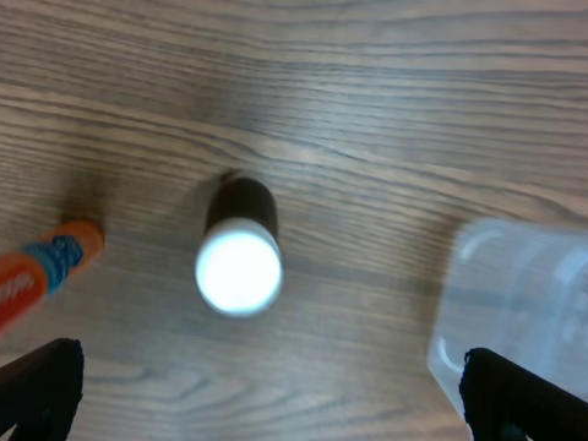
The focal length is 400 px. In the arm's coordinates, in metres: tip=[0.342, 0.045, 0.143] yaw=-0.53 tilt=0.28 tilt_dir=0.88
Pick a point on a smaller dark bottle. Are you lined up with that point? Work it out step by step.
Smaller dark bottle: at (238, 259)
Where the gripper would land: (263, 298)
Offset right in the image ~ -0.008 m
Offset up in the image ~ 0.014 m
Image right, in the arm's axes = (cos(yaw), sin(yaw)) = (cos(-0.53), sin(-0.53)) = (0.863, -0.506)
Image up, in the arm's axes = (-sin(yaw), cos(yaw)) = (0.506, 0.863)
Move = offset right * image right + offset up * image up = -0.008 * (0.863, -0.506) + 0.014 * (0.506, 0.863) = (0.000, 0.016) m
Goal = tip + move = (0.342, 0.045) + (0.000, 0.016) = (0.342, 0.061) m
Length of the move = sqrt(0.000**2 + 0.016**2) = 0.016 m
Lined up (within 0.02 m)? 0.016 < 0.02, so yes
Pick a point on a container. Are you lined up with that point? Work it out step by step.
Container: at (551, 298)
Where the gripper would land: (263, 298)
Offset right in the image ~ 0.196 m
Offset up in the image ~ -0.047 m
Image right, in the arm's axes = (cos(yaw), sin(yaw)) = (cos(-0.53), sin(-0.53)) = (0.863, -0.506)
Image up, in the arm's axes = (-sin(yaw), cos(yaw)) = (0.506, 0.863)
Move = offset right * image right + offset up * image up = 0.196 * (0.863, -0.506) + (-0.047) * (0.506, 0.863) = (0.145, -0.140) m
Goal = tip + move = (0.342, 0.045) + (0.145, -0.140) = (0.487, -0.095) m
Length of the move = sqrt(0.145**2 + (-0.140)**2) = 0.202 m
Lined up (within 0.02 m)? 0.202 >= 0.02, so no
